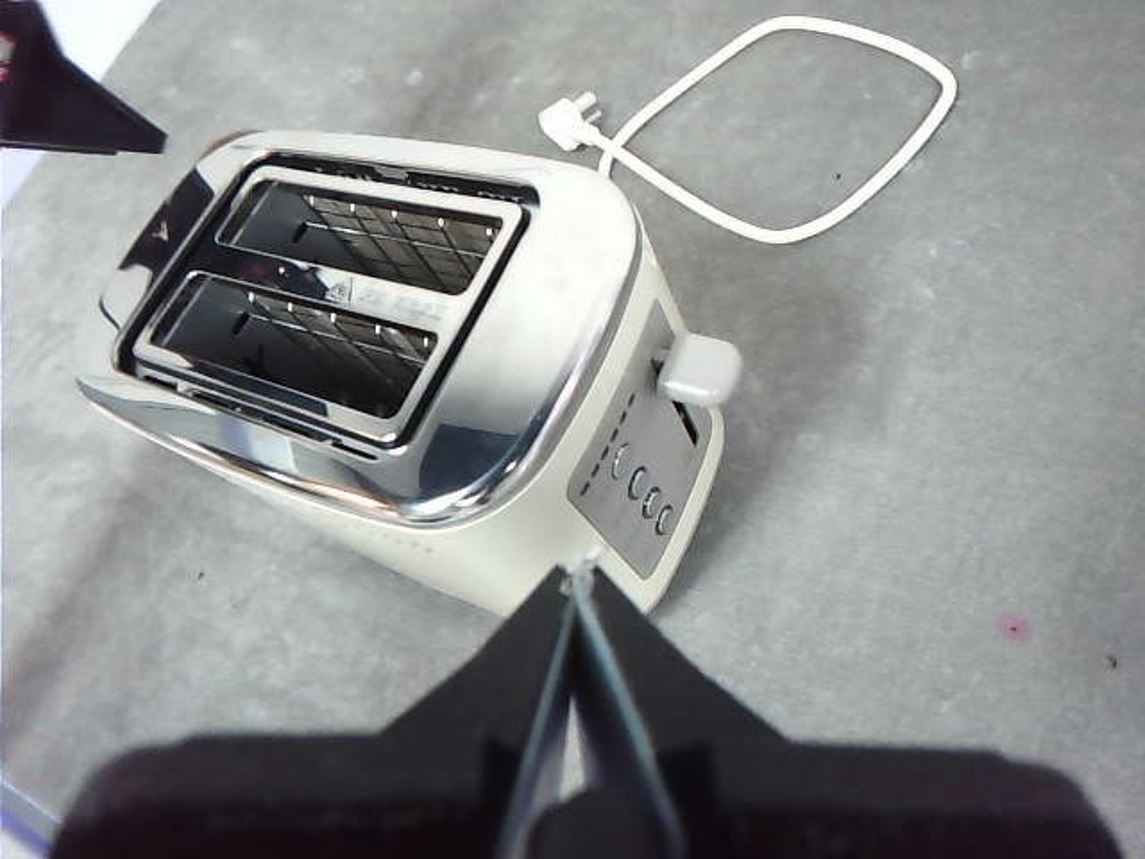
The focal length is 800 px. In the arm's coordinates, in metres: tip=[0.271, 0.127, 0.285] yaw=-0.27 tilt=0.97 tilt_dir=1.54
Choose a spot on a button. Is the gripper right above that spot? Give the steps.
Button: at (637, 482)
Where the gripper would land: (789, 824)
Error right in the picture ≈ -0.034 m
Error up in the picture ≈ 0.112 m
Picture right, in the arm's axes = (cos(yaw), sin(yaw)) = (cos(-0.27), sin(-0.27)) = (0.964, -0.267)
Picture up, in the arm's axes = (-sin(yaw), cos(yaw)) = (0.267, 0.964)
Move = error right * picture right + error up * picture up = -0.034 * (0.964, -0.267) + 0.112 * (0.267, 0.964) = (-0.003, 0.117) m
Target = tip + move = (0.271, 0.127) + (-0.003, 0.117) = (0.268, 0.244) m
Length of the move = sqrt((-0.003)^2 + 0.117^2) = 0.117 m
Lined up (within 0.02 m)? 0.117 >= 0.02, so no
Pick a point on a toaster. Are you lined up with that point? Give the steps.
Toaster: at (426, 344)
Where the gripper would land: (789, 824)
Error right in the picture ≈ -0.098 m
Error up in the picture ≈ 0.147 m
Picture right, in the arm's axes = (cos(yaw), sin(yaw)) = (cos(-0.27), sin(-0.27)) = (0.964, -0.267)
Picture up, in the arm's axes = (-sin(yaw), cos(yaw)) = (0.267, 0.964)
Move = error right * picture right + error up * picture up = -0.098 * (0.964, -0.267) + 0.147 * (0.267, 0.964) = (-0.055, 0.168) m
Target = tip + move = (0.271, 0.127) + (-0.055, 0.168) = (0.216, 0.295) m
Length of the move = sqrt((-0.055)^2 + 0.168^2) = 0.177 m
Lined up (within 0.02 m)? 0.177 >= 0.02, so no
